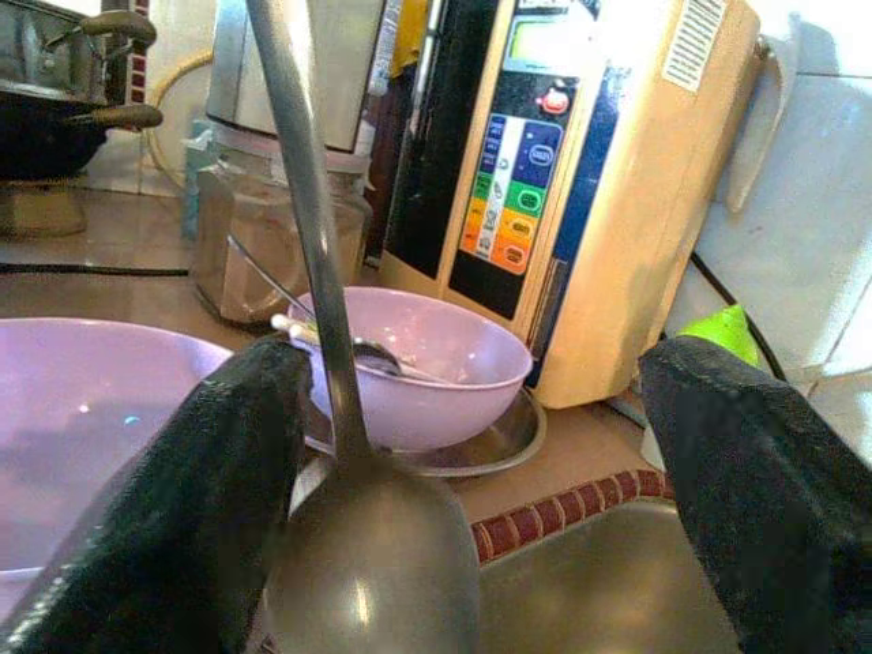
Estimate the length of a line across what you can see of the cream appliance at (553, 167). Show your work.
True size ≈ 18.3 cm
Endpoints: (467, 134), (701, 224)
Size in pixels = √((701 - 467)² + (224 - 134)²) = 251 px
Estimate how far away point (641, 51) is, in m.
0.296
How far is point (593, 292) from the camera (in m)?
0.340
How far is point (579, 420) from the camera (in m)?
0.394
